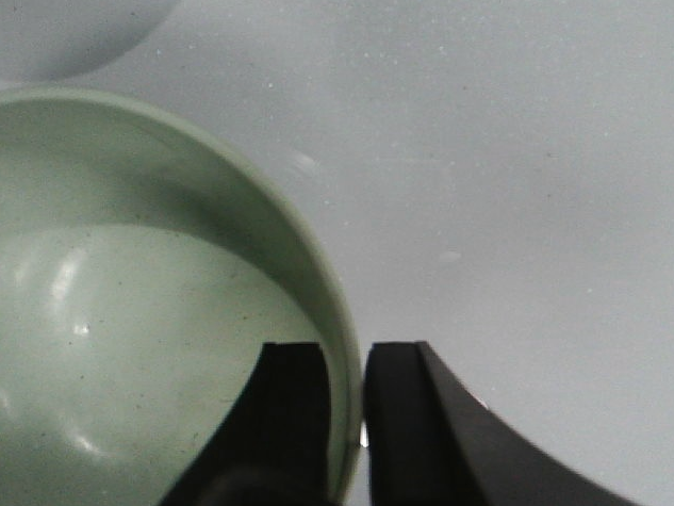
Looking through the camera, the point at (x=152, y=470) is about 6 in away.
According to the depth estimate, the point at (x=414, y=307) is 7 in from the camera.
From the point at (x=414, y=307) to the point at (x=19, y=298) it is 5 in.
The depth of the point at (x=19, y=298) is 6 in.
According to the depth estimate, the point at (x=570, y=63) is 6 in from the camera.
